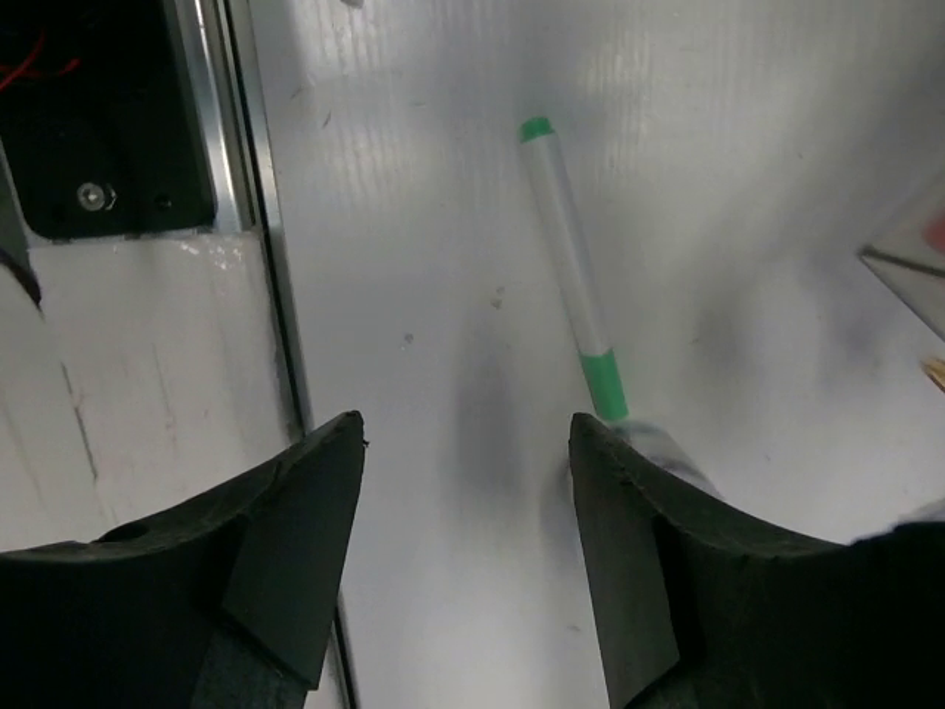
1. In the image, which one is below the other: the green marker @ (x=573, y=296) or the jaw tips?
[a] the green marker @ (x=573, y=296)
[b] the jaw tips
b
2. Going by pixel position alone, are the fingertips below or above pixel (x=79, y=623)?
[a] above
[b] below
a
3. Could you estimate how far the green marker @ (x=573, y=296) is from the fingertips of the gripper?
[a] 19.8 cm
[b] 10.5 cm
b
